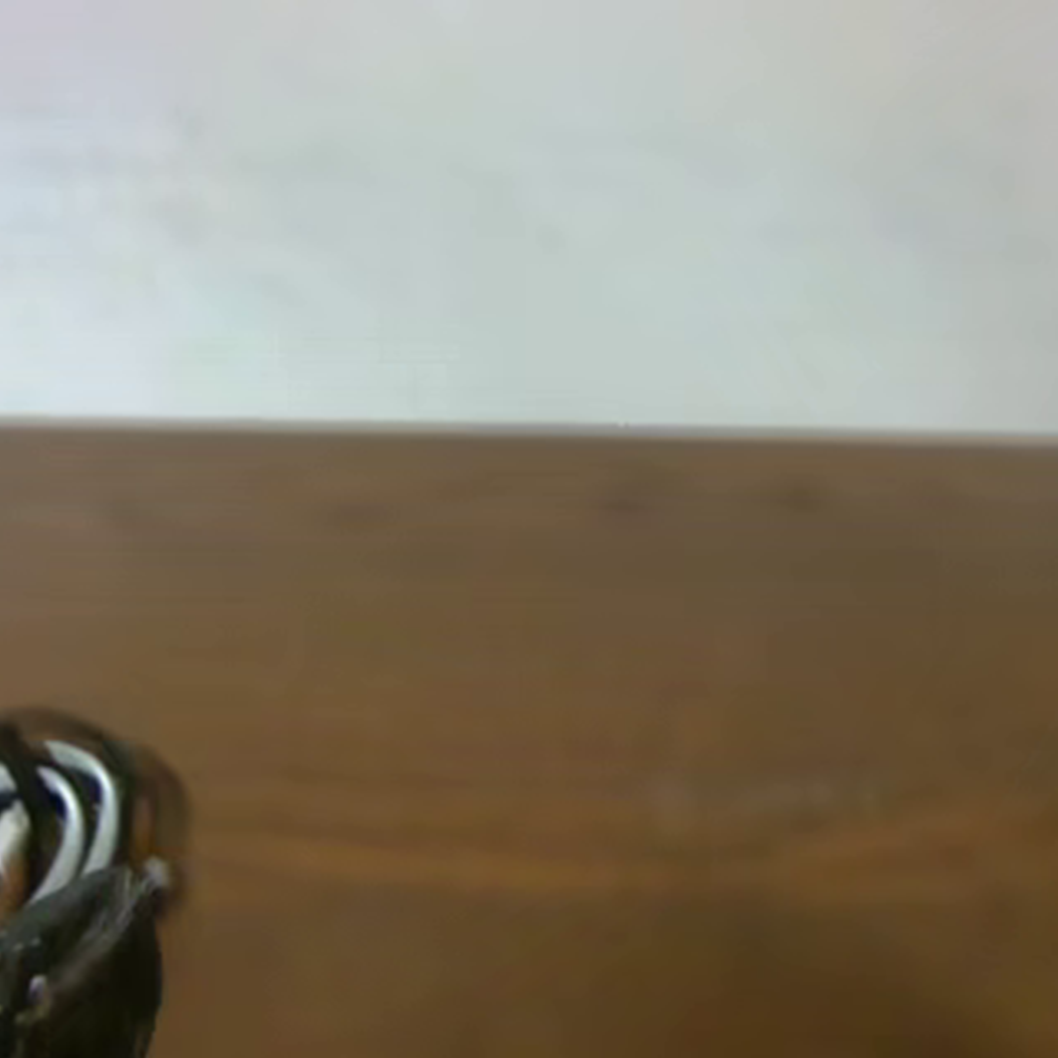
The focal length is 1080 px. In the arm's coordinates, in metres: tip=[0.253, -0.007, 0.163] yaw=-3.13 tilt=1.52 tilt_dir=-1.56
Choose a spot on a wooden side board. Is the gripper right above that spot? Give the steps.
Wooden side board: at (755, 765)
Going straight down, the gripper lands: below the picture
Offset right in the picture ≈ 0.028 m
Offset up in the picture ≈ 0.237 m
Picture right, in the arm's axes = (cos(yaw), sin(yaw)) = (cos(-3.13), sin(-3.13)) = (-1.000, -0.012)
Picture up, in the arm's axes = (-sin(yaw), cos(yaw)) = (0.012, -1.000)
Move = offset right · picture right + offset up · picture up = 0.028 · (-1.000, -0.012) + 0.237 · (0.012, -1.000) = (-0.025, -0.237) m
Goal = tip + move = (0.253, -0.007) + (-0.025, -0.237) = (0.228, -0.244) m
Length of the move = √((-0.025)² + (-0.237)²) = 0.238 m
Lined up (within 0.02 m)? 0.238 ≥ 0.02, so no
